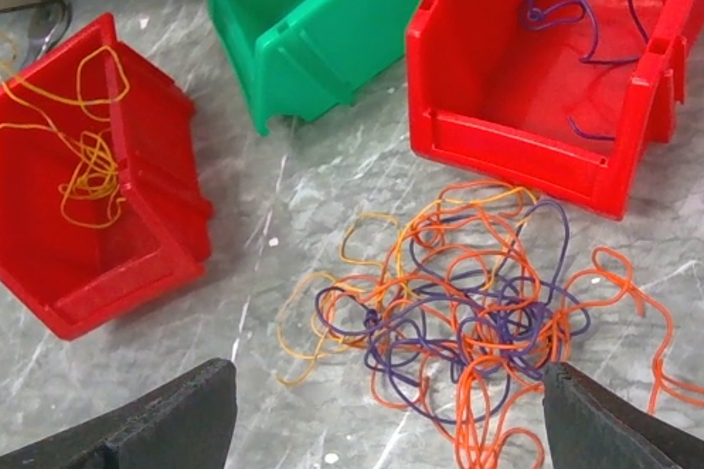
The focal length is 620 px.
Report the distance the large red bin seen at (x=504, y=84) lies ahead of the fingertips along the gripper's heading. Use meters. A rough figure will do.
0.24 meters

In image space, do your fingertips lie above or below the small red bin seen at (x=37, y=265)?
below

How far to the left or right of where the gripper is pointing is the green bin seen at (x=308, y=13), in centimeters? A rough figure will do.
5 centimeters left

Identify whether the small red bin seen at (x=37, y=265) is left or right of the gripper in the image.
left

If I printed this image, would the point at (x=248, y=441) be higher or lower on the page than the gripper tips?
lower

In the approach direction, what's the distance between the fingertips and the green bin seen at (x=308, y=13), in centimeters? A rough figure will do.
24 centimeters

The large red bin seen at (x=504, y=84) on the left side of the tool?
no

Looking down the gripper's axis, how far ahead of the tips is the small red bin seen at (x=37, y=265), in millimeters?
193 millimeters

